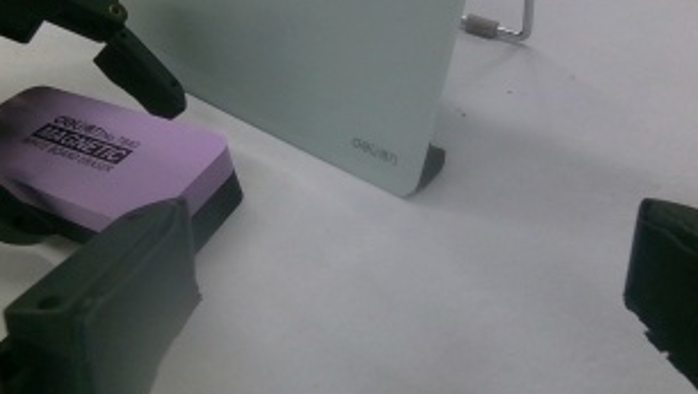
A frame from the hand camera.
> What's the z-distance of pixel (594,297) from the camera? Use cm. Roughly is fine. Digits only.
16
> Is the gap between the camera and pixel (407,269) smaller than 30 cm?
yes
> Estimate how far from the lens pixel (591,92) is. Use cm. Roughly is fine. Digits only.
24
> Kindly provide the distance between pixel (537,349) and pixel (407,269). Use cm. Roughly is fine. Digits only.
5
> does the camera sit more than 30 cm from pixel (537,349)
no
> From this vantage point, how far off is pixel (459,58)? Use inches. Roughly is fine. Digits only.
10
